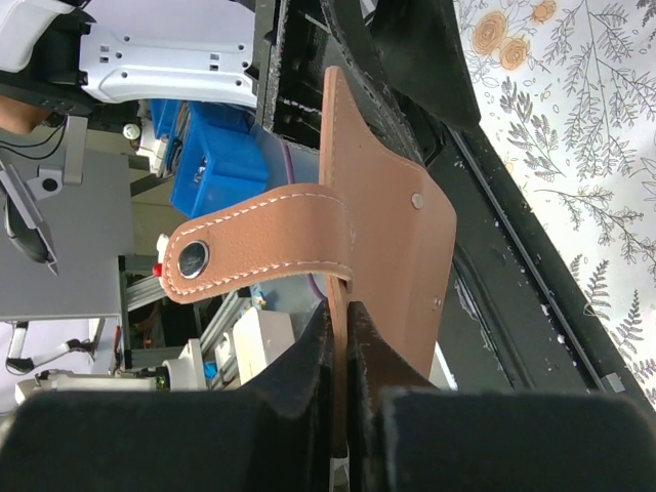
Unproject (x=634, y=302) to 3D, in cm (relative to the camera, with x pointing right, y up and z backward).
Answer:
(21.6, -4.0, -30.1)

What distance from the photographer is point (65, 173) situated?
2.598 feet

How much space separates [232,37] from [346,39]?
318mm

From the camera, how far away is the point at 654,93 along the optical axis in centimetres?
29.7

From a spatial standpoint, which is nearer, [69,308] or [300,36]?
[300,36]

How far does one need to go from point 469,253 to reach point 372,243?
287mm

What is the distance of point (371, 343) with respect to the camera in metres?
0.10

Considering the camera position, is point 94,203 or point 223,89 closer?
point 223,89

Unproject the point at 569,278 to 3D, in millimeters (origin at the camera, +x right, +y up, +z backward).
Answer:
(192, -26, -342)

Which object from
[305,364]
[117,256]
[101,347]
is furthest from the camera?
[101,347]

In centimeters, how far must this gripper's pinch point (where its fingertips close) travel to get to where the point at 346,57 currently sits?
9.5

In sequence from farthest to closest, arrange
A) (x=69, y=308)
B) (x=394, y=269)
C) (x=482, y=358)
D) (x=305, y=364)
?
(x=69, y=308) > (x=482, y=358) > (x=394, y=269) > (x=305, y=364)

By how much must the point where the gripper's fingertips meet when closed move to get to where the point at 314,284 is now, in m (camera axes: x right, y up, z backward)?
(-0.025, -0.037, -0.505)

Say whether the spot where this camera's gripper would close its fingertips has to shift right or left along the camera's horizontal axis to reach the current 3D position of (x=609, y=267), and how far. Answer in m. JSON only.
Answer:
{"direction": "right", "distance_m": 0.203}

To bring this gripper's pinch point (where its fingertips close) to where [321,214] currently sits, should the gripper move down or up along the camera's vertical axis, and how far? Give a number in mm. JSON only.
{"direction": "up", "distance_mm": 28}

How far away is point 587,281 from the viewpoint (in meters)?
0.33

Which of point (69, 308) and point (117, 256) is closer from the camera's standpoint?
point (69, 308)

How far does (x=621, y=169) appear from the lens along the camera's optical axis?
312 millimetres

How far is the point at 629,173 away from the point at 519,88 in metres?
0.13

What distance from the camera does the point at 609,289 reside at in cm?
31.5

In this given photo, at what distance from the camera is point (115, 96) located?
1.471 feet

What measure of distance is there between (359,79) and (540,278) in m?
0.27

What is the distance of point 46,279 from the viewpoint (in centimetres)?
208.0

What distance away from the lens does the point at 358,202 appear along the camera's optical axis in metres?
0.16

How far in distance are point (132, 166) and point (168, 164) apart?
191.9 cm

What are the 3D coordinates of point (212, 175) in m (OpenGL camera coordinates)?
(-0.187, 0.114, -0.733)
